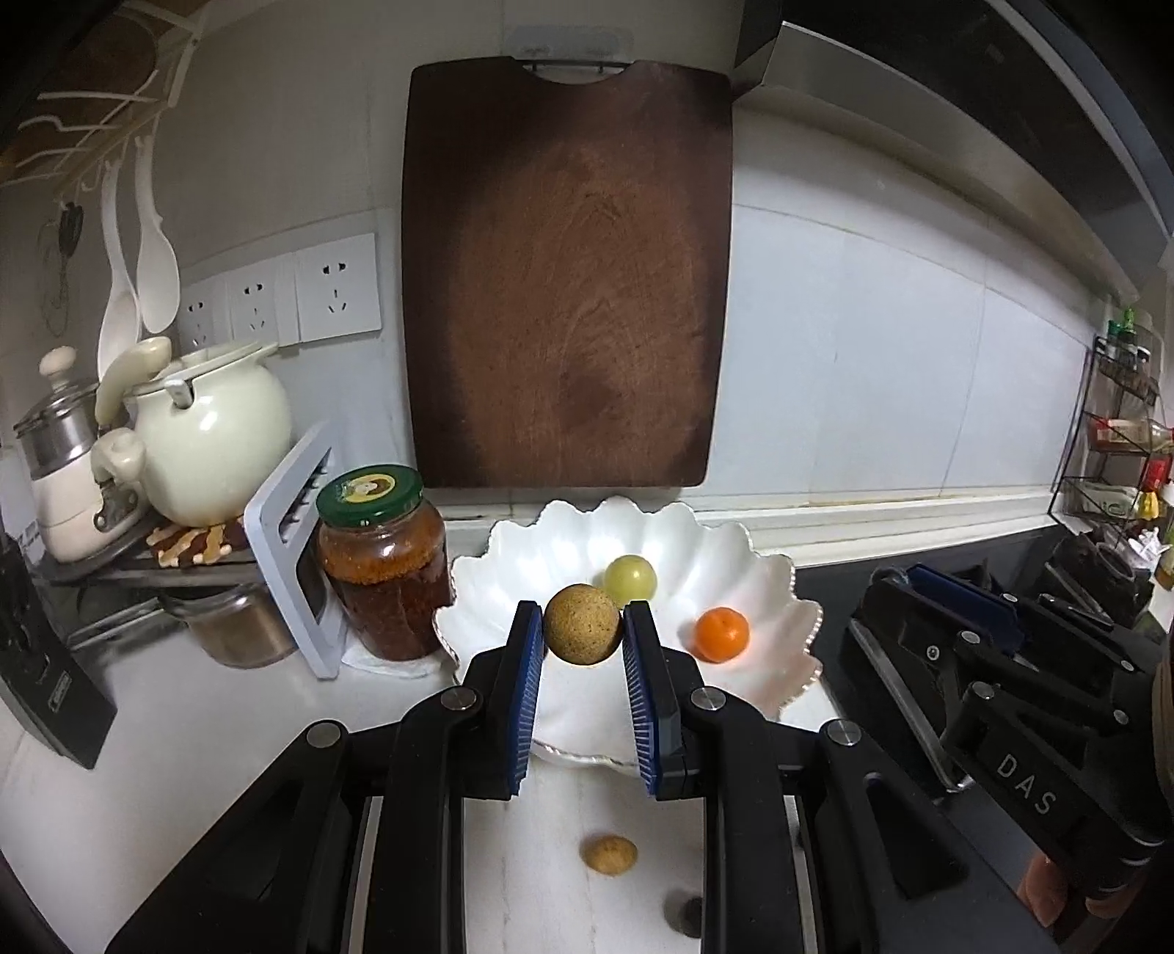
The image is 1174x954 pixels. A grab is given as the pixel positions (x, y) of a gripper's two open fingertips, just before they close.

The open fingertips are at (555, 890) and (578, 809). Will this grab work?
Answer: No

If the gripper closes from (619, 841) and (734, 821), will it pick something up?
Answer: No

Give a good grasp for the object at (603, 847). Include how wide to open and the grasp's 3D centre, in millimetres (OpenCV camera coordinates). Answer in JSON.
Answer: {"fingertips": [[569, 850], [653, 864]], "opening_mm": 50, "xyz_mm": [17, 210, 202]}

